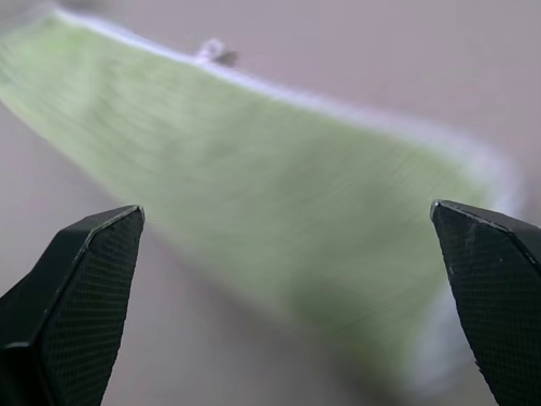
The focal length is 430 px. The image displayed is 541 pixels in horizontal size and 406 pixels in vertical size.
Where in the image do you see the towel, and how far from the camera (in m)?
(232, 156), 0.215 m

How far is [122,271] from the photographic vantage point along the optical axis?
3.47 inches

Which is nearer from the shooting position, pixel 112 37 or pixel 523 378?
pixel 523 378

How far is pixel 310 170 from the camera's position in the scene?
0.193 meters

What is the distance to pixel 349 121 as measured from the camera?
20.7 cm

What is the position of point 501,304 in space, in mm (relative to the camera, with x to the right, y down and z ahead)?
(40, 18, 77)

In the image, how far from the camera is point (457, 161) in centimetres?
17.4

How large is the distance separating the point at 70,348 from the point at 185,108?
0.207 metres

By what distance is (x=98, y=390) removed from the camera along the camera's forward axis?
0.240 feet

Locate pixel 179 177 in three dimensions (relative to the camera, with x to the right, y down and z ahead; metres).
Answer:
(-0.047, -0.014, 0.220)

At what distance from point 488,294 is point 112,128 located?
0.239m

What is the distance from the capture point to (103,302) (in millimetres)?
76

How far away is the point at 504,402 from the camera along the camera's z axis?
75 mm

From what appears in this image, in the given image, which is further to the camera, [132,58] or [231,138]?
[132,58]

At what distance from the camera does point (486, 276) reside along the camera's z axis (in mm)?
81

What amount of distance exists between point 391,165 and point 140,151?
14.0cm

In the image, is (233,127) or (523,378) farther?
(233,127)
